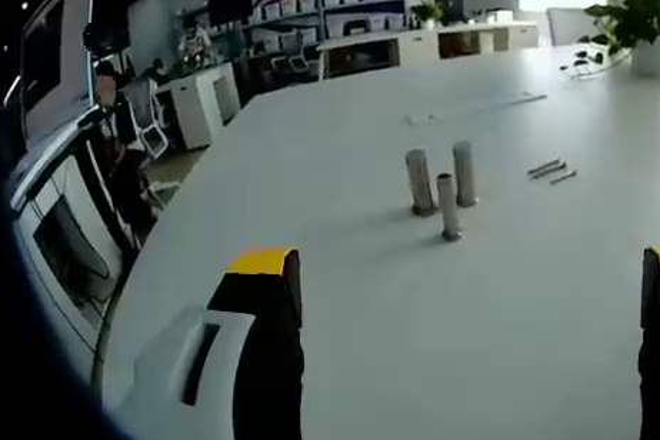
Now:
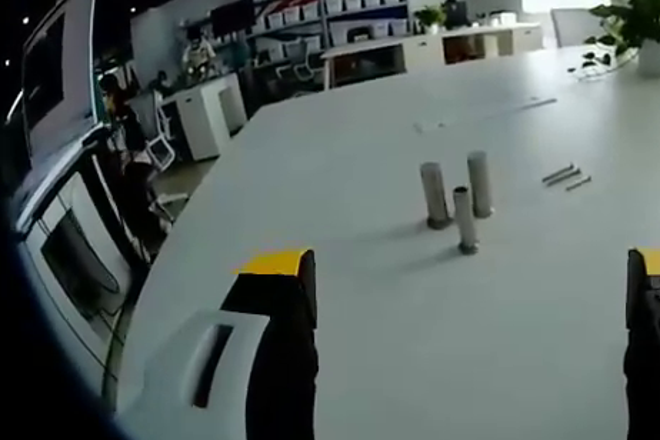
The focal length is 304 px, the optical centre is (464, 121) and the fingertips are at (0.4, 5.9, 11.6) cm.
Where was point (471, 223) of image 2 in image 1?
[453, 212]
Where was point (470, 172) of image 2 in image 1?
[456, 162]
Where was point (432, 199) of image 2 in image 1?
[417, 187]
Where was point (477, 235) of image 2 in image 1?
[460, 223]
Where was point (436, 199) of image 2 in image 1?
[421, 187]
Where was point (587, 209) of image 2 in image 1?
[575, 203]
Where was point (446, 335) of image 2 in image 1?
[428, 320]
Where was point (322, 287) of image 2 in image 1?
[306, 284]
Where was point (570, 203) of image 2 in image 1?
[557, 196]
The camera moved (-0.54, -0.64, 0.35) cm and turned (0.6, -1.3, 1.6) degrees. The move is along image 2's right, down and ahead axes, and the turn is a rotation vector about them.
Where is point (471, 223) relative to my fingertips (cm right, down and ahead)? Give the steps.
Same point in image 1: (453, 212)
Lens distortion: small
Corrected for the turn = (453, 212) rotated by (-0.6, 1.3, -1.6) degrees = (462, 216)
Disparity in x = 462 - 471 = -9 px, too small to triangulate
Estimated depth ≈ 24.3 cm
Right of the camera ≈ 0.6 cm
Down from the camera ≈ 8.6 cm
From the fingertips = (right, down, depth) - fingertips = (0.6, 8.6, 24.3) - (0.4, 5.9, 11.6) = (0.2, 2.7, 12.7) cm
Between the fingers? no
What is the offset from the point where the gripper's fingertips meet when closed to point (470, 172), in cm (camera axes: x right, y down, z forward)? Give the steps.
Same point in image 1: (456, 162)
Lens distortion: small
Corrected for the turn = (456, 162) rotated by (-0.6, 1.3, -1.6) degrees = (464, 165)
Disparity in y = 165 - 172 = -7 px, too small to triangulate
Estimated depth ≈ 28.4 cm
Right of the camera = (x - centre x) · depth / focal length = (470 - 464) · 28.4 / 304 = 0.6 cm
Down from the camera = (y - centre y) · depth / focal length = (172 - 121) · 28.4 / 304 = 4.8 cm
From the fingertips = (right, down, depth) - fingertips = (0.6, 4.8, 28.4) - (0.4, 5.9, 11.6) = (0.2, -1.1, 16.8) cm
Between the fingers? no
